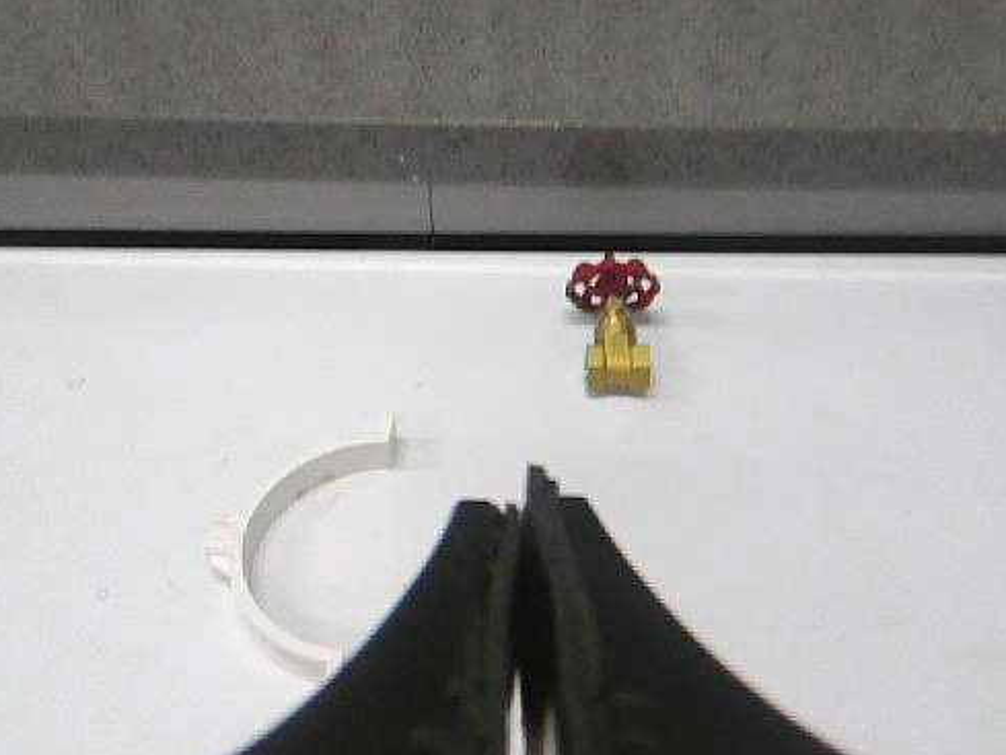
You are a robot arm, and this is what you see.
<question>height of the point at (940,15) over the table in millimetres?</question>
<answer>About 134 mm.</answer>
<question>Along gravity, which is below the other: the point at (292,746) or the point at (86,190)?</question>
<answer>The point at (86,190).</answer>
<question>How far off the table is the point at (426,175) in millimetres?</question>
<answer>About 52 mm.</answer>
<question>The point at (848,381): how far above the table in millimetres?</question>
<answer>About 0 mm.</answer>
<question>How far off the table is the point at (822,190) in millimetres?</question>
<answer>About 44 mm.</answer>
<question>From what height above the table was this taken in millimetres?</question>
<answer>About 390 mm.</answer>
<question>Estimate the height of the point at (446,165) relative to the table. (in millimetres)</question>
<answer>About 60 mm.</answer>
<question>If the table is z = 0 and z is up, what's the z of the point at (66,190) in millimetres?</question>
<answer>About 39 mm.</answer>
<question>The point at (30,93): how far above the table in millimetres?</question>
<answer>About 98 mm.</answer>
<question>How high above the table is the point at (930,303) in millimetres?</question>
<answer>About 0 mm.</answer>
